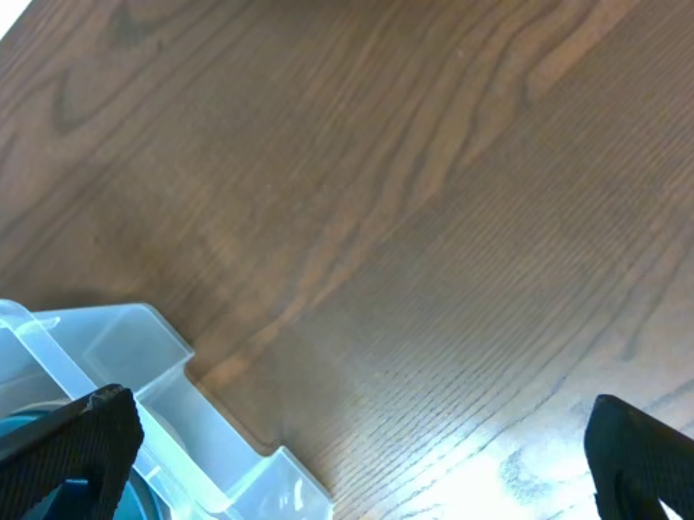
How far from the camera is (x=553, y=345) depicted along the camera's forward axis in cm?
33.6

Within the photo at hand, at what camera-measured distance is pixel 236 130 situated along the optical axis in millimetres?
372

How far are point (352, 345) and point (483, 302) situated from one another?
10.5cm

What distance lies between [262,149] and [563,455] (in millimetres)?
323

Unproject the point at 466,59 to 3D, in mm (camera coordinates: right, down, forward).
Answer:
(86, -144, 334)

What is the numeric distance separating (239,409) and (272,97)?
25.3 centimetres

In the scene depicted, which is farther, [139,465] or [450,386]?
[450,386]

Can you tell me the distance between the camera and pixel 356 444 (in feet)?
1.214

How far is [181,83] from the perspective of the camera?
1.241 feet

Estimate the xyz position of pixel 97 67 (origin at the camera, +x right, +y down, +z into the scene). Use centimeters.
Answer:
(-20.8, -16.1, 39.2)

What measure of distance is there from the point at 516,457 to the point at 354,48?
0.328m

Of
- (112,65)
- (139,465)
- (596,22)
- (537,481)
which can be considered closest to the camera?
(139,465)

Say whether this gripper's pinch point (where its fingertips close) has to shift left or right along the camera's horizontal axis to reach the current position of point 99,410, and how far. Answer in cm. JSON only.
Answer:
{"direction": "left", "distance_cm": 4.8}

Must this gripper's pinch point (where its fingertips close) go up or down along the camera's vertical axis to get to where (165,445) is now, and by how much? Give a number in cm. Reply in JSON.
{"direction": "down", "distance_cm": 7.4}

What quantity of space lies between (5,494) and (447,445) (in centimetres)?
33.2

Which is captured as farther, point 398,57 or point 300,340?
point 300,340

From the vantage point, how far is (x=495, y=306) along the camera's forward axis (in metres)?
0.342

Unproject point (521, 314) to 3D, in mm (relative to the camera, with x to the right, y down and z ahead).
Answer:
(127, 39, 338)

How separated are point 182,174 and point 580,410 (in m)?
0.355

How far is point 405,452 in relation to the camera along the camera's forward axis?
1.190ft

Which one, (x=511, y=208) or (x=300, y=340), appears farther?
(x=300, y=340)

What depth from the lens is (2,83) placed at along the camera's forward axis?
411mm

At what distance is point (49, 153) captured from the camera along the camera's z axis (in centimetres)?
40.6

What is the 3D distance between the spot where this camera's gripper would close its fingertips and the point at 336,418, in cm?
29.2

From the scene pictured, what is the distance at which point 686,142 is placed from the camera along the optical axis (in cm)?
31.0

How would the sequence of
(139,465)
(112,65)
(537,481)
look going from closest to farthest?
1. (139,465)
2. (537,481)
3. (112,65)

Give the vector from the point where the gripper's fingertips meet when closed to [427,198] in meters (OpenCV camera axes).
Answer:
(0.058, -0.080, 0.251)
